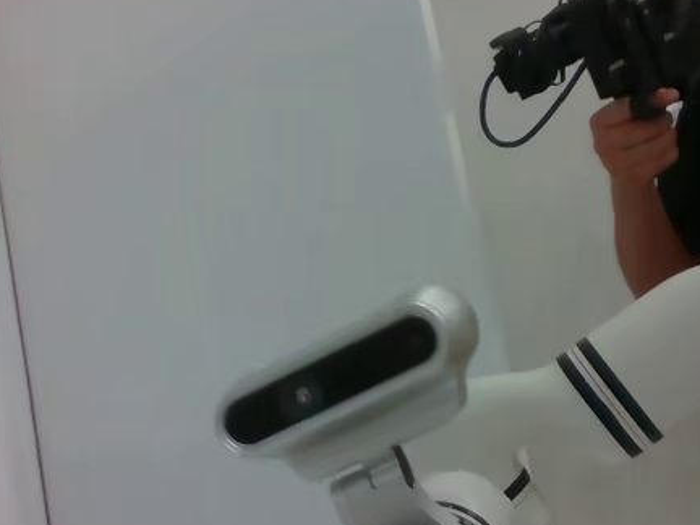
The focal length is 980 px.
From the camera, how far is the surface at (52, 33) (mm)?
886 mm
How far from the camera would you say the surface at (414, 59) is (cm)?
79.9 cm
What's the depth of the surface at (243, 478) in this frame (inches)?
30.8 in
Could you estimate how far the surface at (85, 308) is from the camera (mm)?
835 mm
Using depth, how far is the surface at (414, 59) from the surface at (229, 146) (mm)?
168 mm
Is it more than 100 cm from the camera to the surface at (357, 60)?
no
